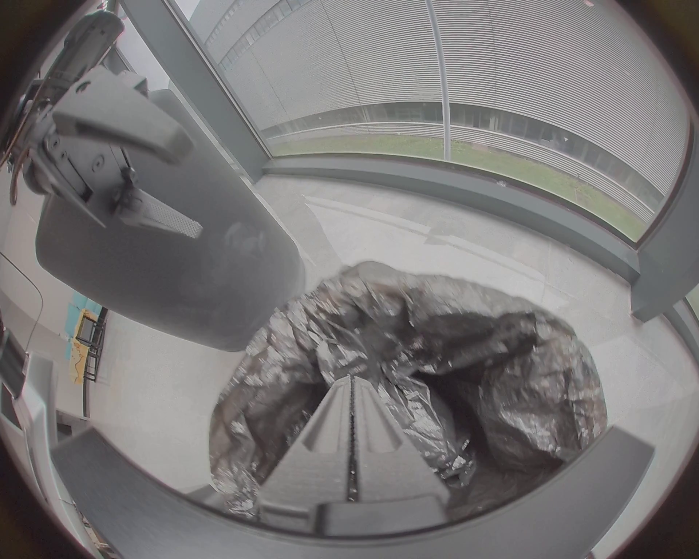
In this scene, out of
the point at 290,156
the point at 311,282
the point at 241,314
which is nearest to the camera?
the point at 241,314

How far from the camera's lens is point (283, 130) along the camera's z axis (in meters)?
0.633

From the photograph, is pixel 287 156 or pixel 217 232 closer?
pixel 217 232

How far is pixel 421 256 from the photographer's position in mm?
362

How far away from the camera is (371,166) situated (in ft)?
1.621

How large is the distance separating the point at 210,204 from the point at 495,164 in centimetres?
56.1

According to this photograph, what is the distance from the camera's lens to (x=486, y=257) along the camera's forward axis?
313 mm

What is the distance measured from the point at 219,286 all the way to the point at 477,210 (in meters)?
0.517

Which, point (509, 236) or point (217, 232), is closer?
point (217, 232)

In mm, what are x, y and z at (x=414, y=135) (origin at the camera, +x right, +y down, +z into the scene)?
(169, -381, 400)

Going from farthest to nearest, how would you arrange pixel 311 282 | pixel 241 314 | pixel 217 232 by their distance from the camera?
pixel 311 282
pixel 241 314
pixel 217 232

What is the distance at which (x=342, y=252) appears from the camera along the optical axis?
1.421ft

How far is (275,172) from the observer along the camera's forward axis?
77.8cm

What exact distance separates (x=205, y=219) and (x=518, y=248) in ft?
1.713

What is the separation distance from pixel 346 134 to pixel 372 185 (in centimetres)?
21.2

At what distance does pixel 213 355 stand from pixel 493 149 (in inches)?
33.09

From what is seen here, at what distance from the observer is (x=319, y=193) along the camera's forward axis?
0.577 m

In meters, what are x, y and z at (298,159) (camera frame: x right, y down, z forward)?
(-0.216, -0.511, 0.694)

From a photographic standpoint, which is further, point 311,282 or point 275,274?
point 311,282

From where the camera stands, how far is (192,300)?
207 mm

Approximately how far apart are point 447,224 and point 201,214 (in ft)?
1.439

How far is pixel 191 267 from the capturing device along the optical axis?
188 mm

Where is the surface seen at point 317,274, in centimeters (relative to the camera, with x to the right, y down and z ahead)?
(-7.5, -1.6, 42.9)
